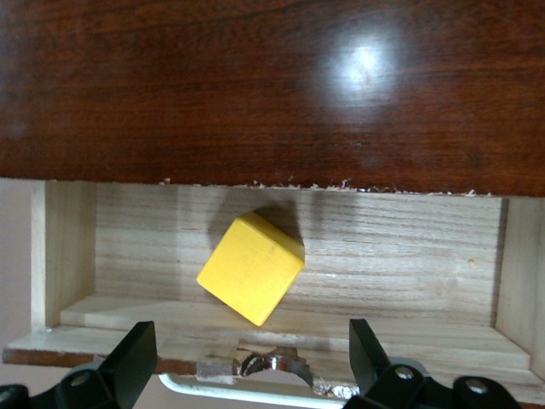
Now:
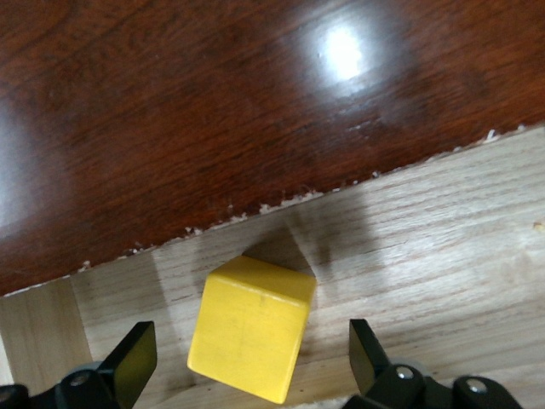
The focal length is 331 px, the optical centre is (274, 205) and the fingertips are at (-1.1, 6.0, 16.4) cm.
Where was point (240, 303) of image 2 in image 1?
[255, 246]
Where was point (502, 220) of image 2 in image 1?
[450, 250]
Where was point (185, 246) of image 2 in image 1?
[208, 189]
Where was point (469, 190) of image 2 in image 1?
[436, 221]
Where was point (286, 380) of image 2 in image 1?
[268, 310]
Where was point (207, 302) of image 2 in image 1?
[229, 237]
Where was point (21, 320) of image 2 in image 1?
[59, 203]
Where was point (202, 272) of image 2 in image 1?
[215, 214]
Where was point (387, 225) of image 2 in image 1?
[370, 226]
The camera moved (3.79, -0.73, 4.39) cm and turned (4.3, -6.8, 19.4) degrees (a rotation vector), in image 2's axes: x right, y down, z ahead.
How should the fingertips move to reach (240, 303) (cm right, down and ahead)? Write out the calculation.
Same point in image 1: (255, 246)
Lens distortion: small
Without the rotation = (255, 246) rotated by (-4.3, 6.8, -19.4) degrees = (313, 269)
Parallax in x = 313 - 240 = 73 px
Pixels from centre = 313 - 274 = 39 px
Depth = (focal length * move right - pixels from centre * move ahead) / parallax = (331 * 3.79 - 39 * 4.39) / 73 = (1254.49 - 171.21) / 73 = 1083.28 / 73 = 14.8 cm
Right of the camera = (x - centre x) * depth / focal length = (240 - 274) * 14.8 / 331 = -1.5 cm
Down from the camera = (y - centre y) * depth / focal length = (303 - 205) * 14.8 / 331 = 4.4 cm
Offset = (right, down, depth) - fingertips = (-1.5, 4.4, 14.8) - (-1.1, 6.0, 16.4) = (-0.4, -1.6, -1.6) cm
Between the fingers? maybe
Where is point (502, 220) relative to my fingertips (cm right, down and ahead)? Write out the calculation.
Same point in image 1: (450, 250)
Lens distortion: small
Without the rotation = (450, 250) rotated by (-4.3, 6.8, -19.4) degrees = (515, 206)
Parallax in y = 206 - 220 = -14 px
Pixels from centre = 206 - 205 = 1 px
Depth = (focal length * move down - pixels from centre * move ahead) / parallax = (331 * (-0.73) - 1 * 4.39) / (-14) = (-241.63 - 4.39) / (-14) = -246.02 / (-14) = 17.6 cm
Right of the camera ~ 12.3 cm
Down from the camera ~ 0.8 cm
Offset = (right, down, depth) - fingertips = (12.3, 0.8, 17.6) - (-1.1, 6.0, 16.4) = (13.4, -5.2, 1.2) cm
Between the fingers? no
